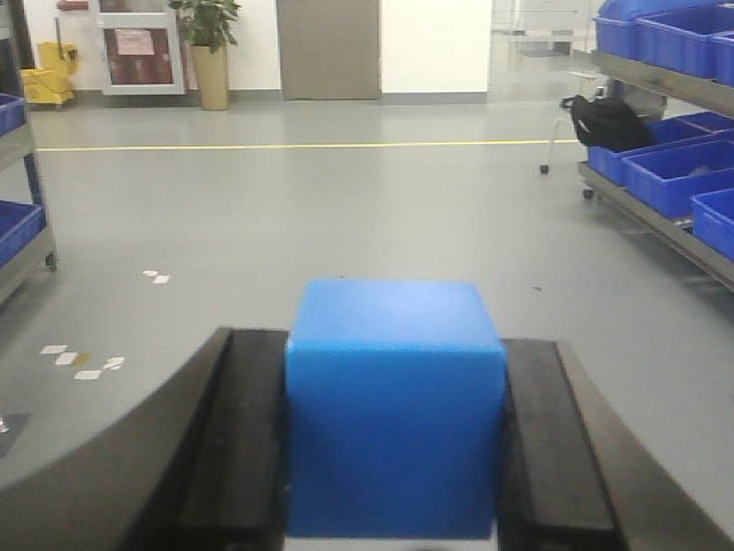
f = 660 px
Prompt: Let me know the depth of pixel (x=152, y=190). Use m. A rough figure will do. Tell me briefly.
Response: Pixel (x=152, y=190) lies at roughly 3.4 m from the camera.

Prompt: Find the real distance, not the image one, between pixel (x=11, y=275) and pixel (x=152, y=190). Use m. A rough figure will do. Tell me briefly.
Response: The vector from pixel (x=11, y=275) to pixel (x=152, y=190) has a length of 1.2 m.

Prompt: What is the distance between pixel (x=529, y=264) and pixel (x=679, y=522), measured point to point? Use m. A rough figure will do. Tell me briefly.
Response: Pixel (x=529, y=264) and pixel (x=679, y=522) sit about 2.5 m from each other.

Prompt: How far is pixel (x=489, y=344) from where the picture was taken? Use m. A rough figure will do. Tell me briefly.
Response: The z-distance from the camera to pixel (x=489, y=344) is 0.1 m.

